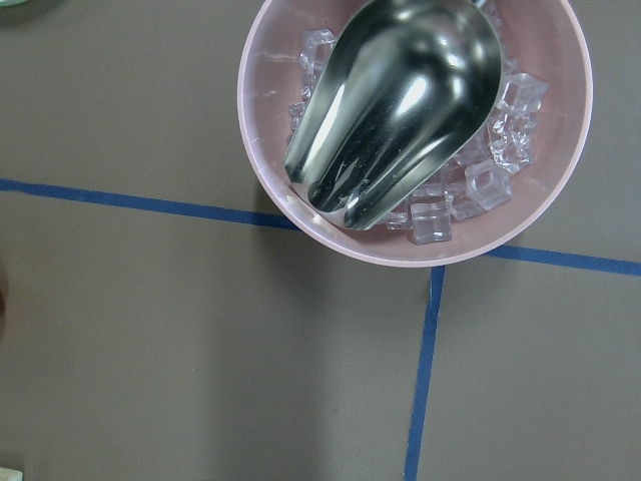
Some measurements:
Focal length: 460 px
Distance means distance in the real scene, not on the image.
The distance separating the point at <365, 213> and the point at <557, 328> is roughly 178mm.
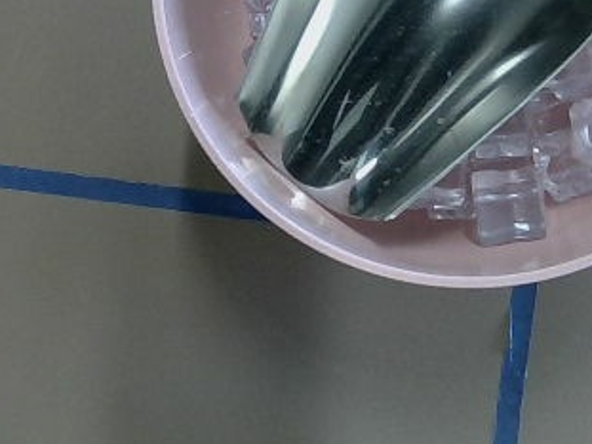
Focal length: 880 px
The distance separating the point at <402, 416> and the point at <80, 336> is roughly 141mm.
